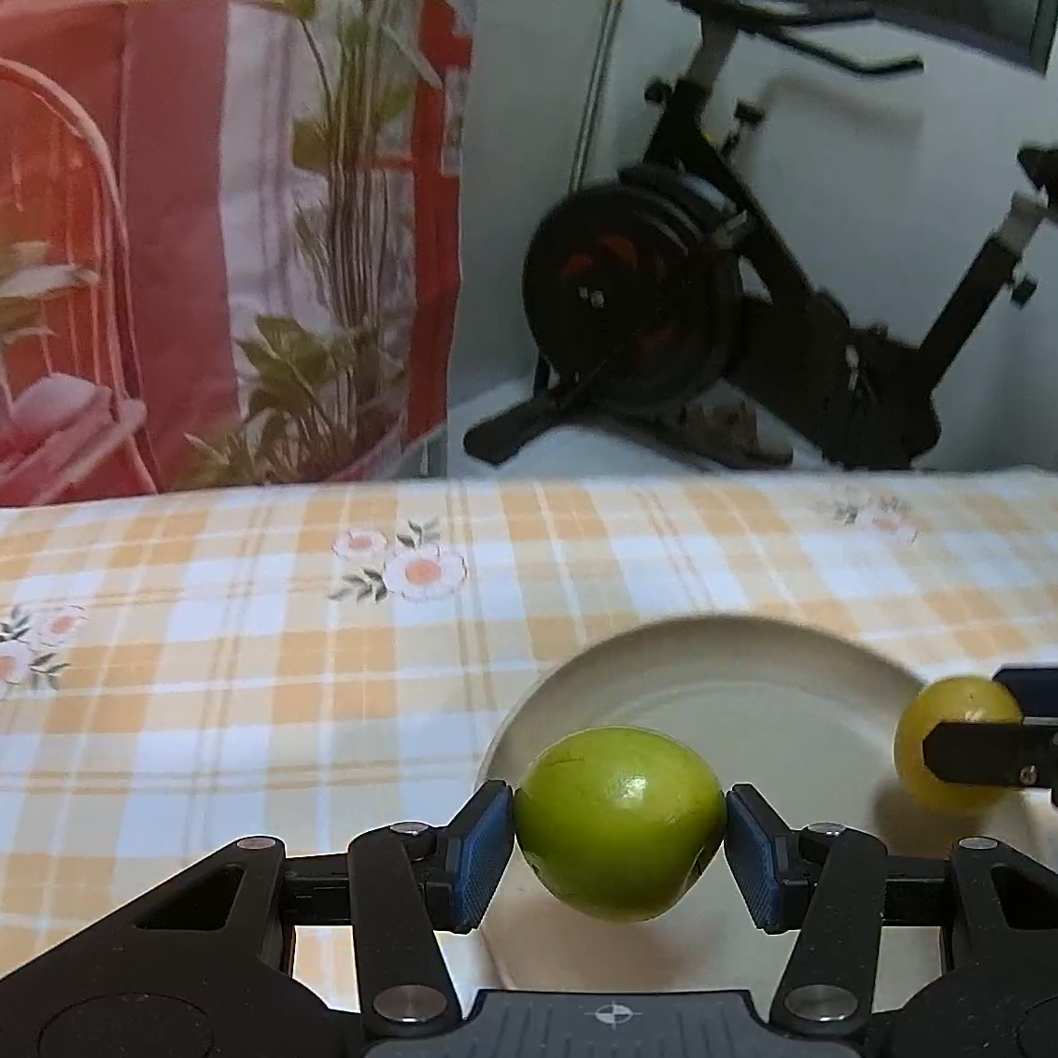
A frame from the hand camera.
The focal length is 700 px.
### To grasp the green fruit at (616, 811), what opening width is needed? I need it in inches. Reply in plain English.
A gripper closing on the green fruit at (616, 811) needs an opening of about 1.6 in.

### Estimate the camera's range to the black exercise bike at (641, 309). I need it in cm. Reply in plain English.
The black exercise bike at (641, 309) lies at roughly 117.7 cm from the camera.

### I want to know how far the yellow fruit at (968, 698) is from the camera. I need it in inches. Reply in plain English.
The depth of the yellow fruit at (968, 698) is 7.8 in.

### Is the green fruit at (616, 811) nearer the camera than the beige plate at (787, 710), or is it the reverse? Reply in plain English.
Measured from the camera, the closer of the green fruit at (616, 811) and the beige plate at (787, 710) is the green fruit.

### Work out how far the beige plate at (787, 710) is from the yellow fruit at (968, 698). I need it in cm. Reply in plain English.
Taking depth into account, the beige plate at (787, 710) and the yellow fruit at (968, 698) are 8.1 cm apart.

